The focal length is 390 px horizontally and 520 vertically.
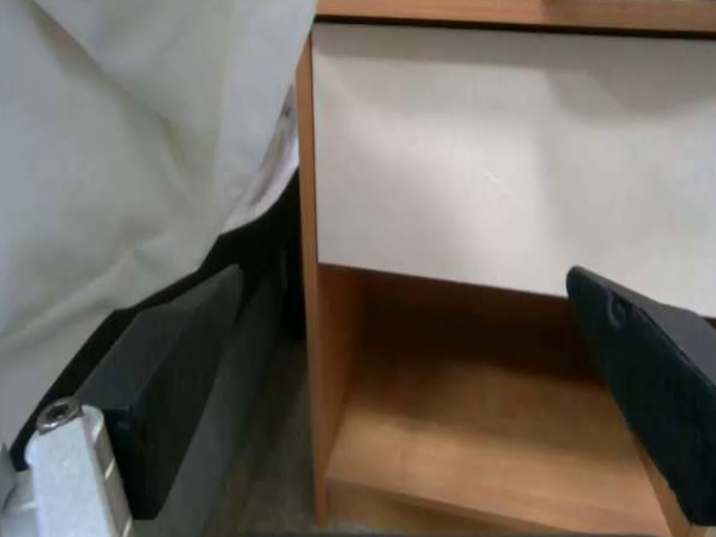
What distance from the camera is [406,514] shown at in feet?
1.509

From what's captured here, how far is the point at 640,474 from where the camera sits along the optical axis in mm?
444

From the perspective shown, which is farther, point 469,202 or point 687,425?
point 469,202

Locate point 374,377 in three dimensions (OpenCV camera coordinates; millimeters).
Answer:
(23, 116, 558)

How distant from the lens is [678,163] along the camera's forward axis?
10.22 inches

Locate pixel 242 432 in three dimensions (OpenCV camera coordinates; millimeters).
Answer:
(-165, 177, 567)

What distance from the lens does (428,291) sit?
0.665 metres

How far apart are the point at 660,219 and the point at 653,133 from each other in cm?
4.9

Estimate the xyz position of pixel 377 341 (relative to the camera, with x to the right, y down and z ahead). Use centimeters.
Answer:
(3.0, 8.5, 61.2)

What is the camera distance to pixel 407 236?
32.3 centimetres

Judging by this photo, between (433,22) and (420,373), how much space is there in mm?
388

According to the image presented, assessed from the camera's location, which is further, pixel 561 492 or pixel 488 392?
pixel 488 392

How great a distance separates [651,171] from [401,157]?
0.570 ft

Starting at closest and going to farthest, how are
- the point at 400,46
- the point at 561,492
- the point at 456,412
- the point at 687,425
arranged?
1. the point at 687,425
2. the point at 400,46
3. the point at 561,492
4. the point at 456,412

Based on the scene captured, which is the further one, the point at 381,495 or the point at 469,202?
the point at 381,495

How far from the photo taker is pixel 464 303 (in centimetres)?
65.5

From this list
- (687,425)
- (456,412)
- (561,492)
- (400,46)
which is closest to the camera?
(687,425)

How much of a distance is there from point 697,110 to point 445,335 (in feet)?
1.369

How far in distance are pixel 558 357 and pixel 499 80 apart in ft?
1.404

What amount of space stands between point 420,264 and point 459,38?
13.3 centimetres

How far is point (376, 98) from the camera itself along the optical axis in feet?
0.945

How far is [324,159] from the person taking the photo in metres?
0.313

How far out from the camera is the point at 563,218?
0.290 metres
